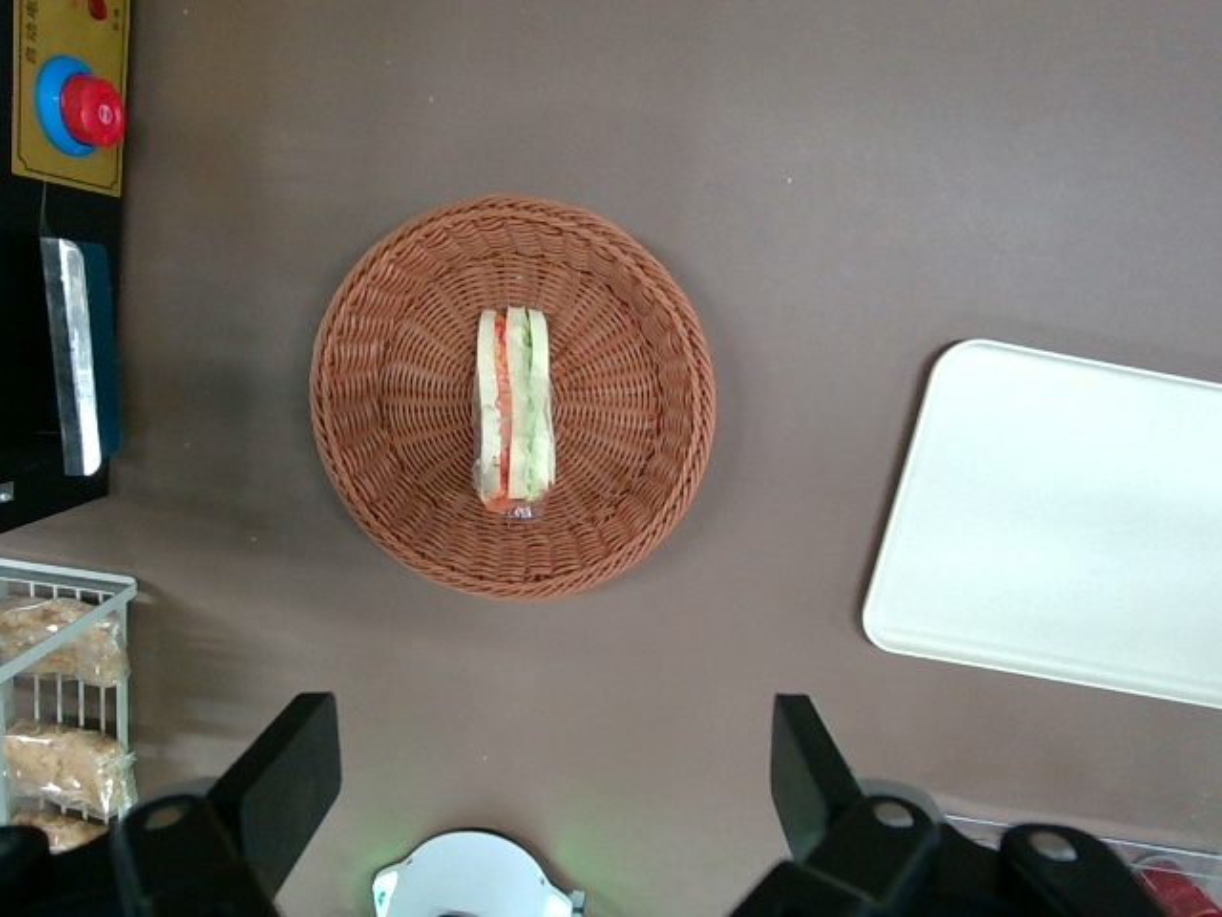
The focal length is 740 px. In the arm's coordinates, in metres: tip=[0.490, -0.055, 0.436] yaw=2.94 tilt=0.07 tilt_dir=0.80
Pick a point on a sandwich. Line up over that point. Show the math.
Sandwich: pixel (516, 467)
Spot straight below the gripper: (616, 415)
Offset right in the image ≈ -0.063 m
Offset up in the image ≈ -0.018 m
Image right, in the arm's axes = (cos(yaw), sin(yaw)) = (cos(2.94), sin(2.94)) = (-0.980, 0.200)
Image up, in the arm's axes = (-sin(yaw), cos(yaw)) = (-0.200, -0.980)
Move = offset right × image right + offset up × image up = -0.063 × (-0.980, 0.200) + (-0.018) × (-0.200, -0.980) = (0.065, 0.005) m
Target = tip + move = (0.490, -0.055) + (0.065, 0.005) = (0.555, -0.050) m
Length of the move = √(0.065² + 0.005²) = 0.065 m
Lined up already (within 0.02 m)? 0.065 ≥ 0.02, so no
